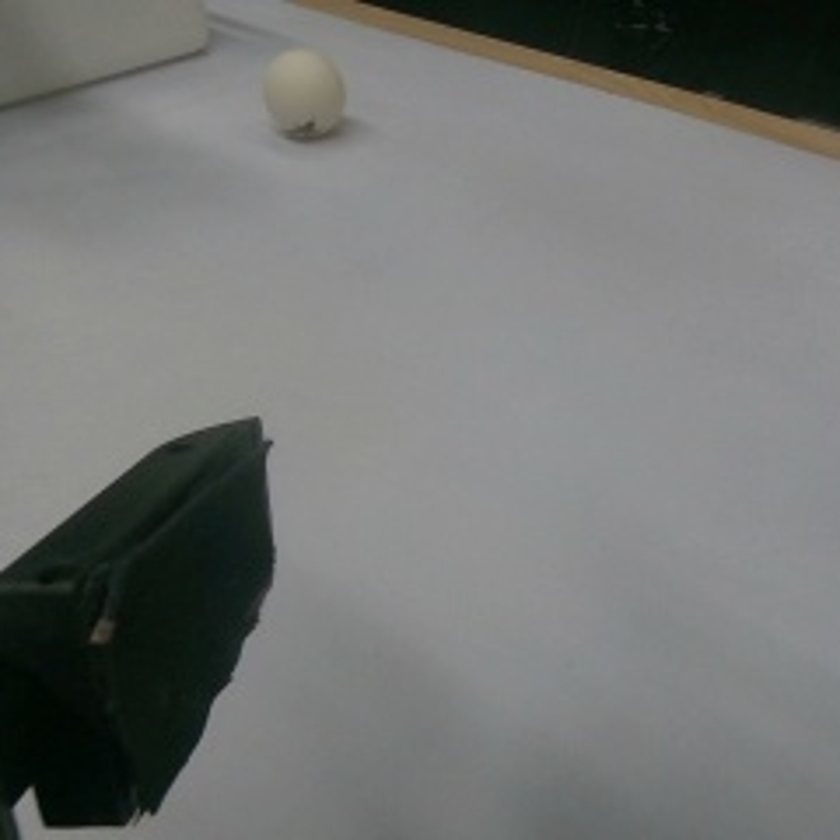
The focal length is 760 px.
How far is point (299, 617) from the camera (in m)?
0.180
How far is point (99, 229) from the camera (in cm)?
30.7
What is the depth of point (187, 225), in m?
0.313
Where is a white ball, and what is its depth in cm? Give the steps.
Position in the image: (299, 82)
Edges: (304, 50), (304, 138)
Size in the image = 138 - 50 = 88 px
Physical size ≈ 4.0 cm
Depth = focal length · physical size / size in the image = 760 · 4.0 / 88 = 34.5 cm
